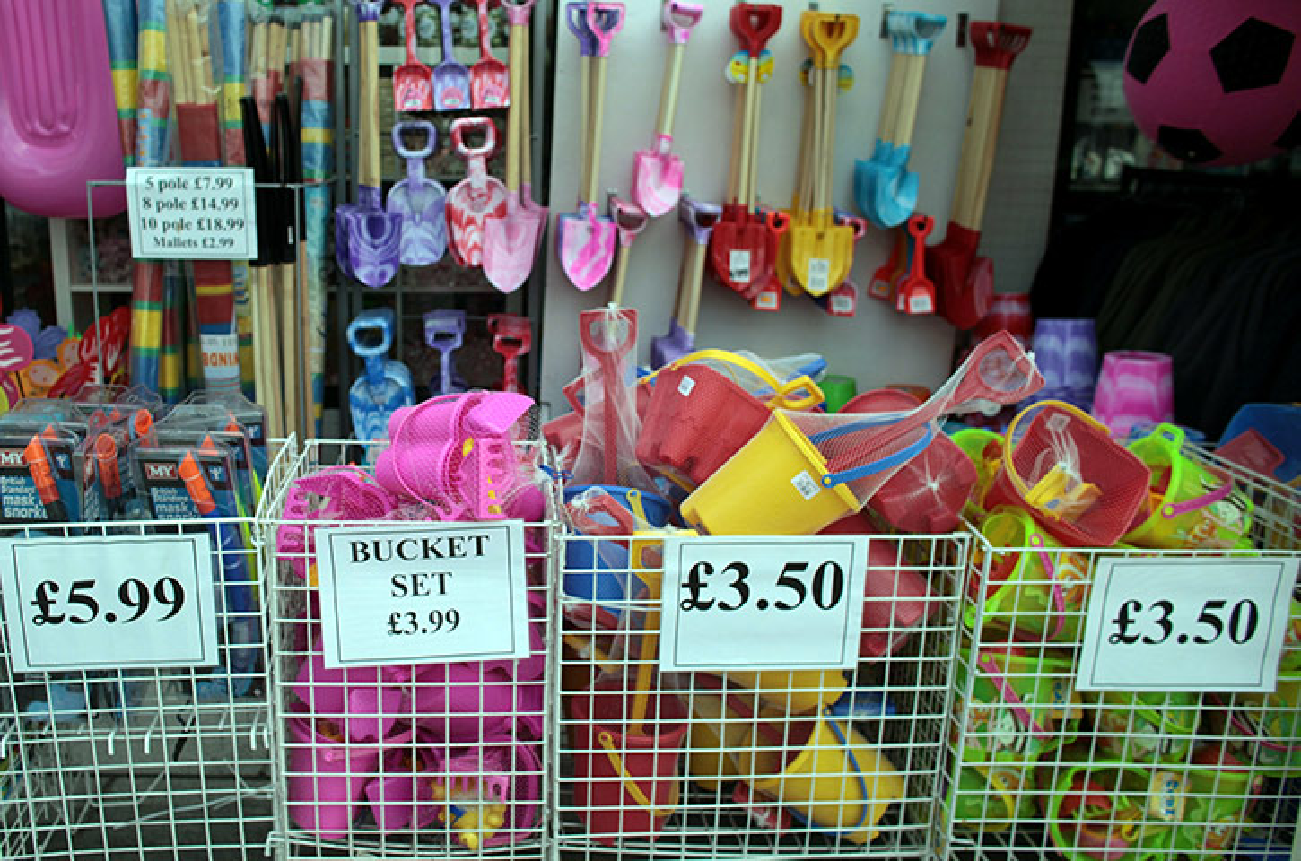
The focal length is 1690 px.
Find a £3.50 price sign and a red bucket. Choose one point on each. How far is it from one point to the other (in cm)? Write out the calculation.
£3.50 price sign: pixel (1187, 623), depth ≈ 171.5 cm
Red bucket: pixel (1075, 483), depth ≈ 179.3 cm
Difference across the image ≈ 16.8 cm
Depth difference = 179.3 − 171.5 = 7.8 cm
Straight-line distance = √(difference across the image² + depth difference²) = √(16.8² + 7.8²) = 18.5 cm
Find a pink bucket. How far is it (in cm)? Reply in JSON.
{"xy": [625, 763], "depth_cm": 172.8}
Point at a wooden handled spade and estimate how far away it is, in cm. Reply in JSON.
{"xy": [973, 180], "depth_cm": 322.3}
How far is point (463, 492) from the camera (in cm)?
165.7
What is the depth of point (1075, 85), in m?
3.486
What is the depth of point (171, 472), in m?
1.703
